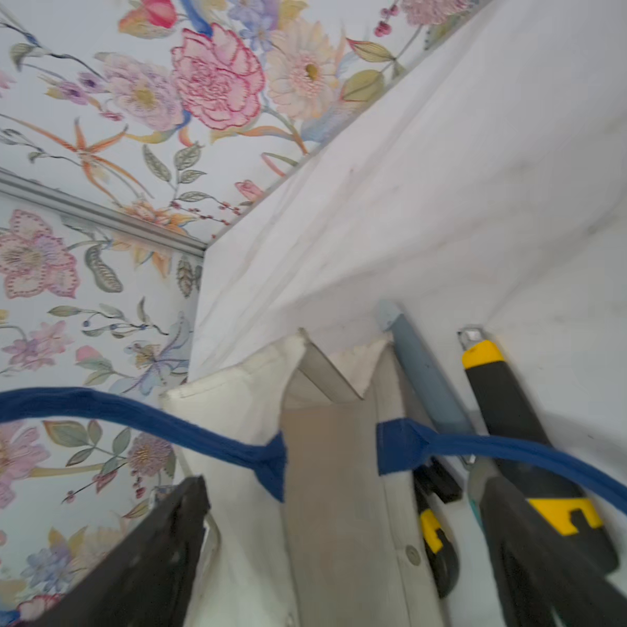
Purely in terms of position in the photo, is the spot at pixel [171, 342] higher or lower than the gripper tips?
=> The spot at pixel [171, 342] is higher in the photo.
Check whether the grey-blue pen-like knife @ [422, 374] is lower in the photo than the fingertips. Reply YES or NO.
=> NO.
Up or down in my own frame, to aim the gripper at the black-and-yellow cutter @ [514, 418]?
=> You'd move down.
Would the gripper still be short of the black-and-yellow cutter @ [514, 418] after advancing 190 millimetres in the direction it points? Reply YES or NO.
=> NO
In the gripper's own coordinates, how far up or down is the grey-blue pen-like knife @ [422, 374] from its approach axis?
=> Move the gripper 103 millimetres down.
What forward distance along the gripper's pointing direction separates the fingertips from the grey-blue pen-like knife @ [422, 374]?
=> I'd say 186 millimetres.
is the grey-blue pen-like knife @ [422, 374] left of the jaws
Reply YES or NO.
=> NO
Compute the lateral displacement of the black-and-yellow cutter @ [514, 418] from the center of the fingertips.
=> That's 118 millimetres to the right.
